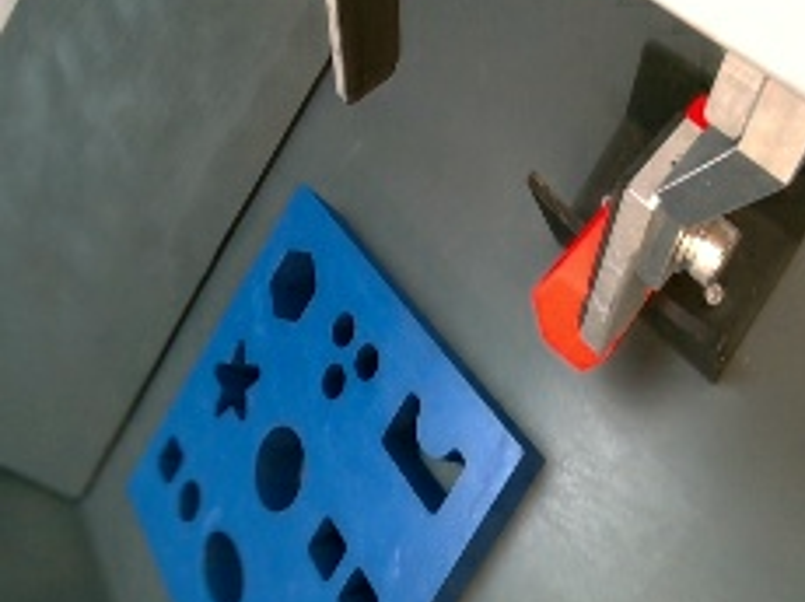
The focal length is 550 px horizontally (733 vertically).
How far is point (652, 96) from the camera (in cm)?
34.5
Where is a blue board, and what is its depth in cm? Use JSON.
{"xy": [323, 488], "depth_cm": 35.3}
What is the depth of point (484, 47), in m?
0.433
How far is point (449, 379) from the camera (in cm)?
33.2
